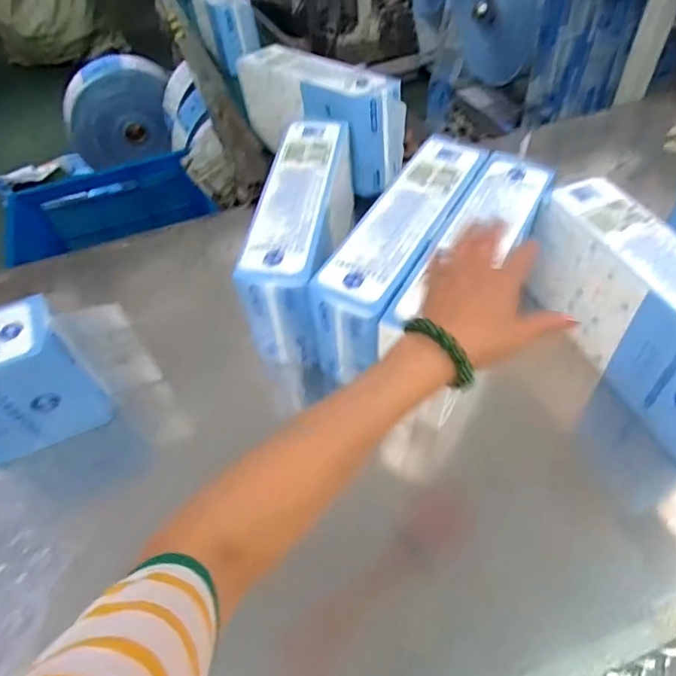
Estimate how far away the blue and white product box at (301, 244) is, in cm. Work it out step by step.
Endpoints: (327, 121), (265, 359)
True size ≈ 33.8 cm
Size in the image = √((327 − 265)² + (359 − 121)²) = 246 px
Focal length ≈ 520 px
Distance = focal length × true size / size in the image = 520 × 33.8 / 246 = 71.4 cm
